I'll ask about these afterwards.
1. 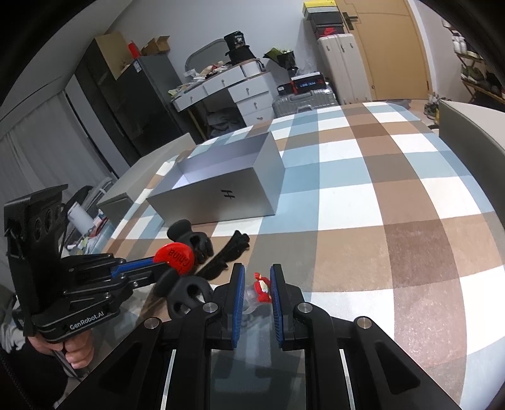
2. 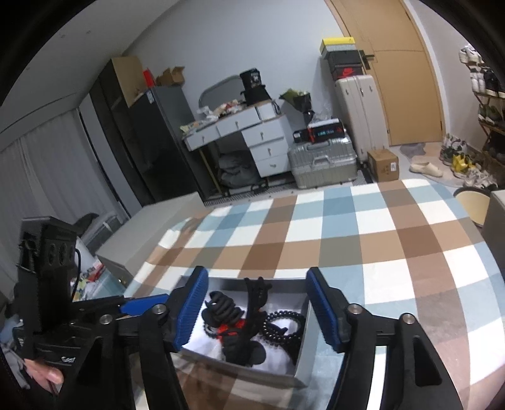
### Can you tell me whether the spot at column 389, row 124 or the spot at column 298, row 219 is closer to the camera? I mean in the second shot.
I'd say the spot at column 298, row 219.

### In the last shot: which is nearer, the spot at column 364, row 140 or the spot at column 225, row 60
The spot at column 364, row 140 is in front.

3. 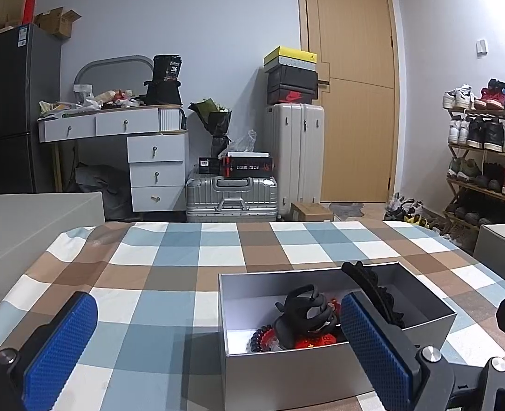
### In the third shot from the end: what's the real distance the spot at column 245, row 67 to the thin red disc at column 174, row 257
About 169.3 centimeters.

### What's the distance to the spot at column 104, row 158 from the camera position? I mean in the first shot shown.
The depth is 236.4 centimeters.

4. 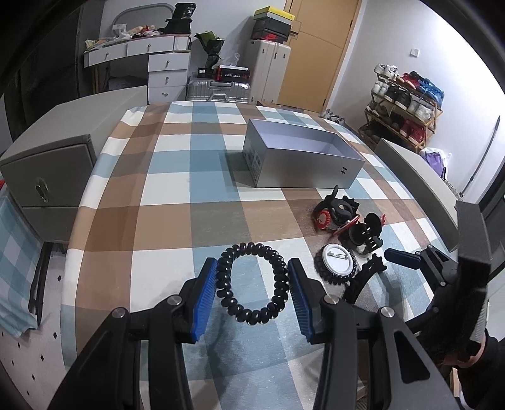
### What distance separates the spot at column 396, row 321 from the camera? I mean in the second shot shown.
Around 6.3 centimeters.

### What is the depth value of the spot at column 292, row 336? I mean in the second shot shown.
Close to 17.6 centimeters.

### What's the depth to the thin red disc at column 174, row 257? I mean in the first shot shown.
Roughly 16.9 centimeters from the viewpoint.

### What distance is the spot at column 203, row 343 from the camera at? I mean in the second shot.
Roughly 21.0 centimeters from the viewpoint.

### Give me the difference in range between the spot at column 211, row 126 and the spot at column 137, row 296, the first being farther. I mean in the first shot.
Roughly 166.4 centimeters.

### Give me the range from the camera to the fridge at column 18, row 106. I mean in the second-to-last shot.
128.0 centimeters.

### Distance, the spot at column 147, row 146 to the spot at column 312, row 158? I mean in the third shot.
It comes to 96.3 centimeters.

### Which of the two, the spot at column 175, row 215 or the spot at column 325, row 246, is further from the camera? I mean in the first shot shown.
Farther: the spot at column 175, row 215

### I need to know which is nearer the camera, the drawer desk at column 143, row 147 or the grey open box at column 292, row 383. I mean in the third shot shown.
That's the grey open box.

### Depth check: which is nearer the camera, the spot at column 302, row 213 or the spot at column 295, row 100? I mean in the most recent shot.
I'd say the spot at column 302, row 213.

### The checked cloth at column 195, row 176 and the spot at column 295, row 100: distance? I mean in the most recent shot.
~236.0 centimeters

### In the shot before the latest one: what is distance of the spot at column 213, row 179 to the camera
Looks like 142.5 centimeters.

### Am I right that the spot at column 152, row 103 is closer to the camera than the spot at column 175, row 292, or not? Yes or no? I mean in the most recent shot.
no

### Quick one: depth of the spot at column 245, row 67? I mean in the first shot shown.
I'd estimate 125.3 centimeters.

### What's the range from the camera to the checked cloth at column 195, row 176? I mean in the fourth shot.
The depth is 25.9 centimeters.

